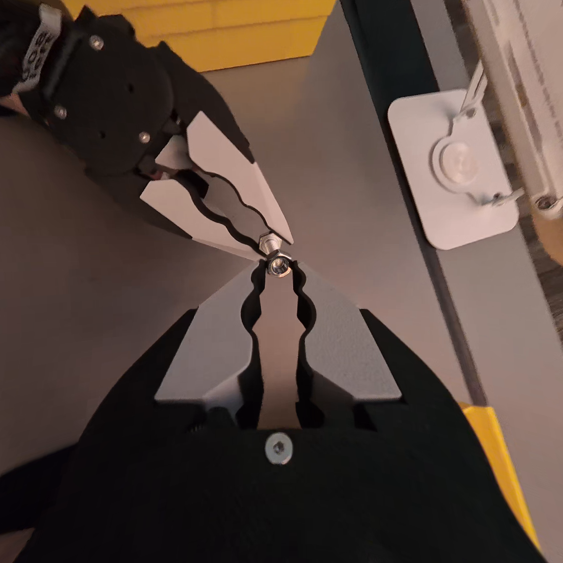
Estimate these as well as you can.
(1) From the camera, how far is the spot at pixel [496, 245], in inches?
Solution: 13.9 in
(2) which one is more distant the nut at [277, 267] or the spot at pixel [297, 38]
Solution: the spot at pixel [297, 38]
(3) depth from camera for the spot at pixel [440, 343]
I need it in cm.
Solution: 32.2 cm
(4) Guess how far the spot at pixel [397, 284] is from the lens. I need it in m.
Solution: 0.319 m
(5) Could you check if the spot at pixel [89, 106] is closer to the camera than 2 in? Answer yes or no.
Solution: no
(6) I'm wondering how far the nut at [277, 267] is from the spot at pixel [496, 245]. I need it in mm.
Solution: 382 mm
